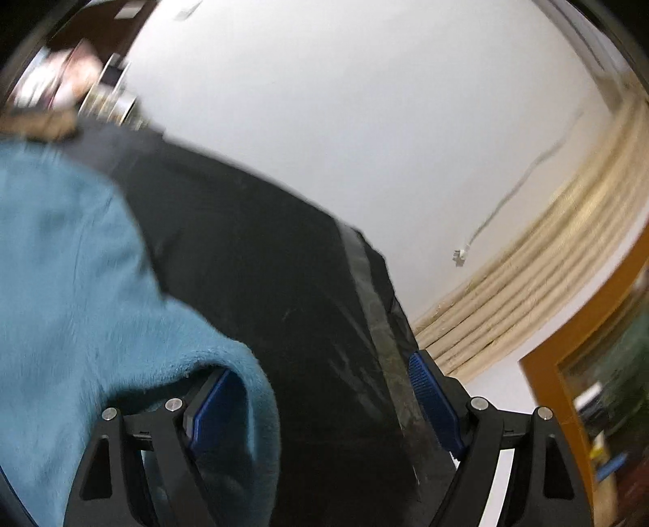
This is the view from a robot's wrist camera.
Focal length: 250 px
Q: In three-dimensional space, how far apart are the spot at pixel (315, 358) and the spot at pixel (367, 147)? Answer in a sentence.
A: The straight-line distance between the spot at pixel (315, 358) and the spot at pixel (367, 147) is 0.758 m.
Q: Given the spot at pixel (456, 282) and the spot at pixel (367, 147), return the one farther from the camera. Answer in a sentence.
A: Measured from the camera, the farther of the spot at pixel (456, 282) and the spot at pixel (367, 147) is the spot at pixel (456, 282).
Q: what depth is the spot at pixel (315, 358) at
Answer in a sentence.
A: Along the camera's viewing axis, the spot at pixel (315, 358) is 0.232 m out.
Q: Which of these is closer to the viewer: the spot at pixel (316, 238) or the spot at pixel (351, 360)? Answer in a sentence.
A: Looking at the spot at pixel (316, 238) and the spot at pixel (351, 360), the camera sits closer to the spot at pixel (351, 360).
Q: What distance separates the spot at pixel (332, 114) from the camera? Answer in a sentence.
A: The distance from the camera to the spot at pixel (332, 114) is 0.690 m.
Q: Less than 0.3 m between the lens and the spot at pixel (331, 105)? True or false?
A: false
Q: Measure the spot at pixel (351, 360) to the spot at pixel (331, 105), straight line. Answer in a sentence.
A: A string stretched from the spot at pixel (351, 360) to the spot at pixel (331, 105) would measure 0.790 m.
